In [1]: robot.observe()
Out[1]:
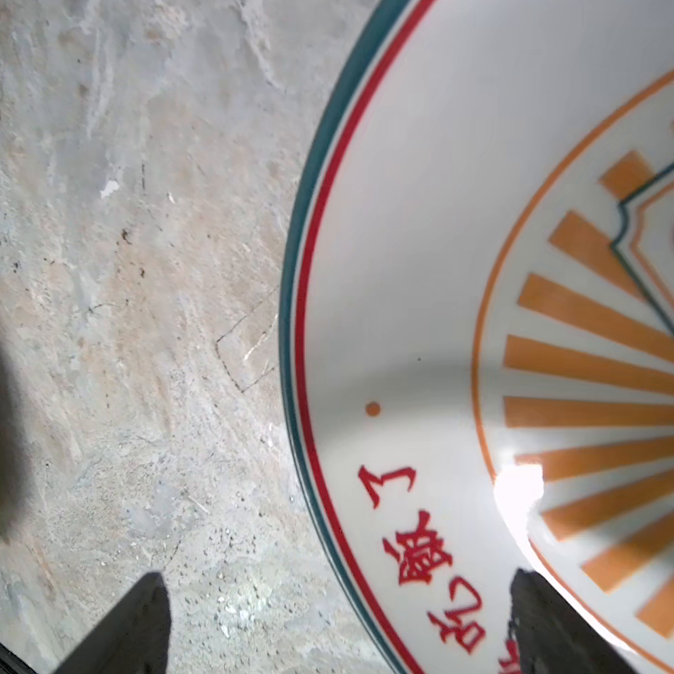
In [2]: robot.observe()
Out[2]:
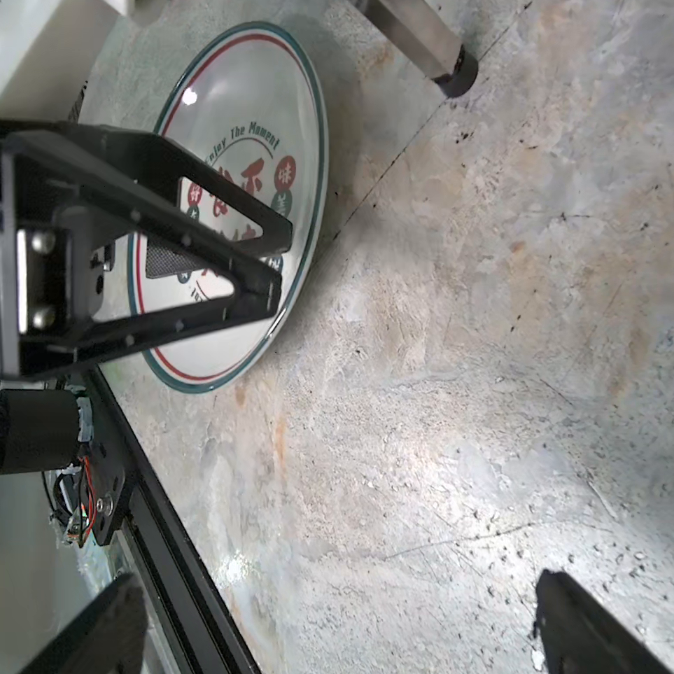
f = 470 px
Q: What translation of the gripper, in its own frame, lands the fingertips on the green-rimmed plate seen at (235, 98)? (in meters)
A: left by 0.06 m, then up by 0.08 m, then forward by 0.26 m
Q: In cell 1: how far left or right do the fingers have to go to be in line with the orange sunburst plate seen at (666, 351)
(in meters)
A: right by 0.07 m
